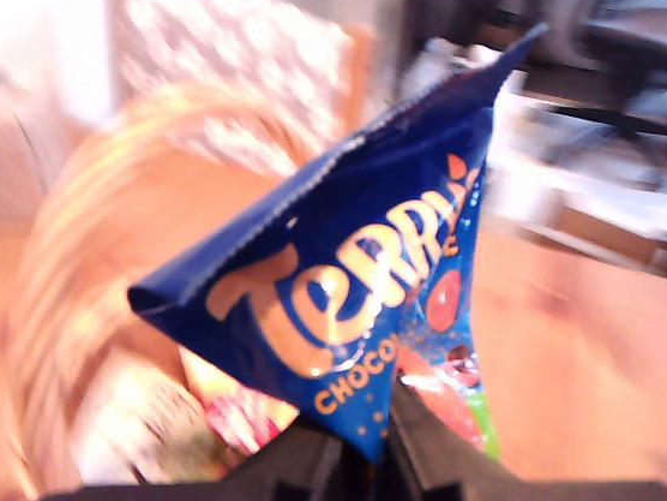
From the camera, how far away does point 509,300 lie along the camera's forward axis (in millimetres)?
504

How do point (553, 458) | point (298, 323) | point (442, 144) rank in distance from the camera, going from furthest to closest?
point (553, 458)
point (442, 144)
point (298, 323)

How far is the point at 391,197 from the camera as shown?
0.104 meters

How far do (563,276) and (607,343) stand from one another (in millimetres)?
89

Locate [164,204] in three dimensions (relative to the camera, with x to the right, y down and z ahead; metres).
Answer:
(-0.201, -0.054, 0.654)

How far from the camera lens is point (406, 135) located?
0.349 ft

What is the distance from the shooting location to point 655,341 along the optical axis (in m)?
0.458

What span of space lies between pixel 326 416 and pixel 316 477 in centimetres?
1.2

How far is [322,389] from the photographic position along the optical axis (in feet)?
0.292

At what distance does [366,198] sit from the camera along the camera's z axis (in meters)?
0.101

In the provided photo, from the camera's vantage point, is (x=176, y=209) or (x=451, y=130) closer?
(x=451, y=130)

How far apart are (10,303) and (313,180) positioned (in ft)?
1.723

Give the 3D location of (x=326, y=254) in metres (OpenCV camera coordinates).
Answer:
(-0.001, 0.001, 0.095)

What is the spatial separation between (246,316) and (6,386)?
0.443m

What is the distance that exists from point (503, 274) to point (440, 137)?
45.1 centimetres

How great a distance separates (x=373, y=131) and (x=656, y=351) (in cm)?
44.9

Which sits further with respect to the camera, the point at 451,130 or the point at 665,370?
the point at 665,370

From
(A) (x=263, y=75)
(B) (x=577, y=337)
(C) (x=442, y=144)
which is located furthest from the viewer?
(A) (x=263, y=75)

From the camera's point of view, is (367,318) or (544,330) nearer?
(367,318)

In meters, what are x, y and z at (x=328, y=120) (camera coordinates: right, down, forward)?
(-0.006, -0.151, 0.637)

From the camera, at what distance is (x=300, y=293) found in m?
0.091

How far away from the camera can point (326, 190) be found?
9.8 cm

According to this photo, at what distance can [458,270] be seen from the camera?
12.8 centimetres
